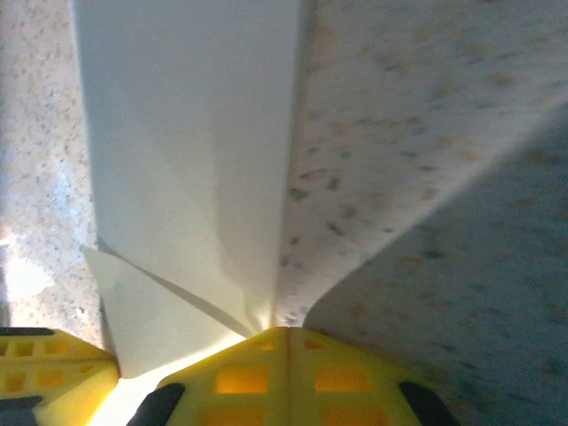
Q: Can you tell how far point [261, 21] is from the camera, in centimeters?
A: Around 7.7 cm
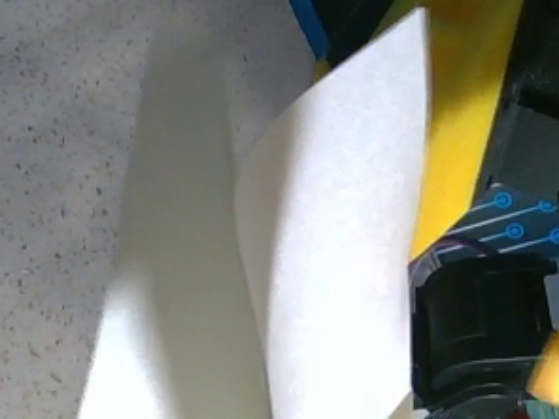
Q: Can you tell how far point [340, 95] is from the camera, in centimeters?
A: Around 12.3 cm
